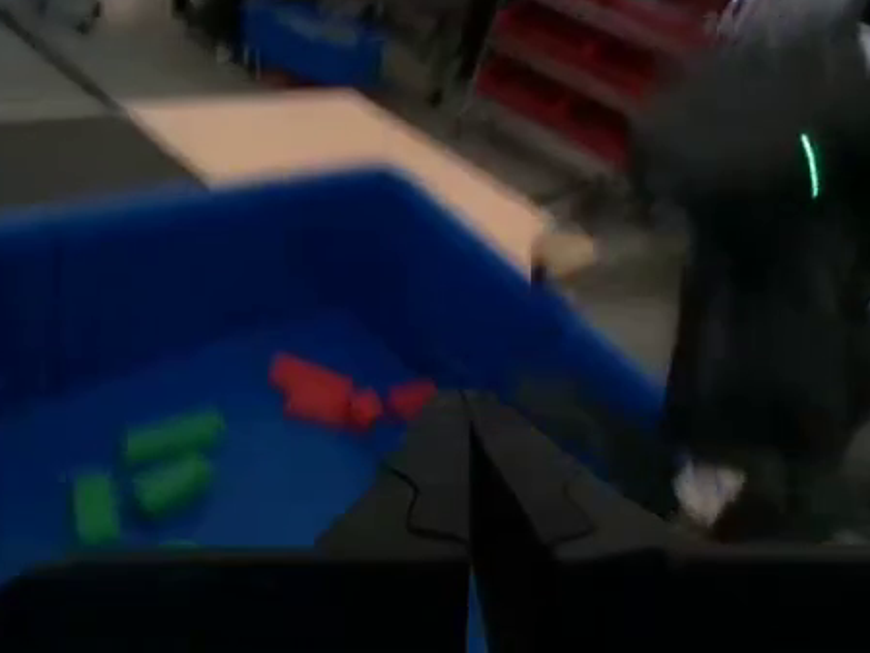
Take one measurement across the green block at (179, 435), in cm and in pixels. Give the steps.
Real span ≈ 8.8 cm
Edges: (124, 449), (224, 424)
Apparent span = √((224 - 124)² + (449 - 424)²) = 103 px
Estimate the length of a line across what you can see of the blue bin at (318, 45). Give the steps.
Real span ≈ 71.2 cm
Edges: (244, 25), (381, 66)
Apparent span = √((381 - 244)² + (66 - 25)²) = 143 px
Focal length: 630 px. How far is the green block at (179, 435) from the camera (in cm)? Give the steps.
Depth = focal length × real span / apparent span = 630 × 8.8 / 103 = 53.8 cm
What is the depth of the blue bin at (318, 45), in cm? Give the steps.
Depth = focal length × real span / apparent span = 630 × 71.2 / 143 = 313.7 cm
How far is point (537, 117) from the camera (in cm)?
354.2
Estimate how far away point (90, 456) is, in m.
0.541
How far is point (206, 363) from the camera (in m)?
0.661
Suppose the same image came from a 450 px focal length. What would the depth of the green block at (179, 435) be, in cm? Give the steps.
Depth = focal length × real span / apparent span = 450 × 8.8 / 103 = 38.4 cm
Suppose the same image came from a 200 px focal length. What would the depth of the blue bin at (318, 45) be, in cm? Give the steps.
Depth = focal length × real span / apparent span = 200 × 71.2 / 143 = 99.6 cm
